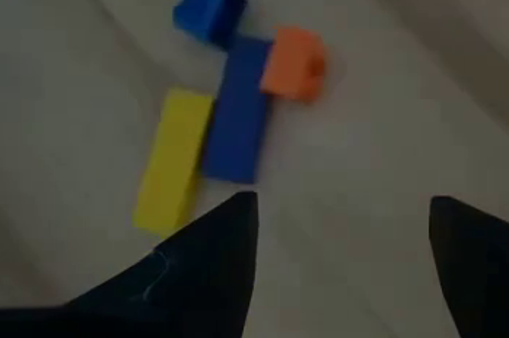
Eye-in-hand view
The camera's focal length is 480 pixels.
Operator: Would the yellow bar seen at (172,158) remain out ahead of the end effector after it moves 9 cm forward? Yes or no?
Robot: yes
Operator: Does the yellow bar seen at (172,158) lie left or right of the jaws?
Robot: left
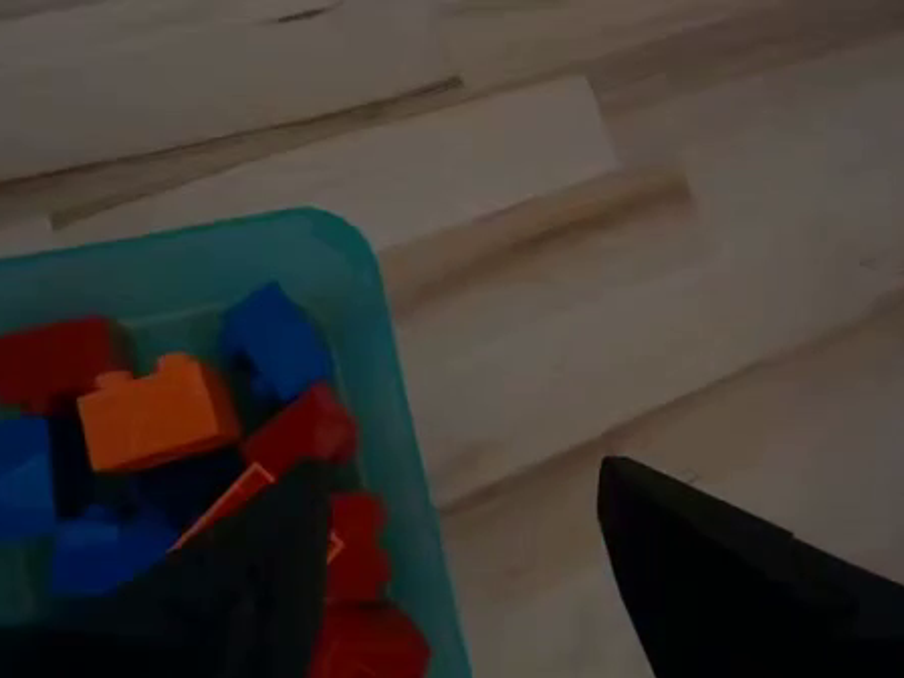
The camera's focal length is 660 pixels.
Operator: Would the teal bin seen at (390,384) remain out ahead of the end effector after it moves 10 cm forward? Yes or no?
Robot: no
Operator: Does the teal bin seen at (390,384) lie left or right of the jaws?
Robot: left
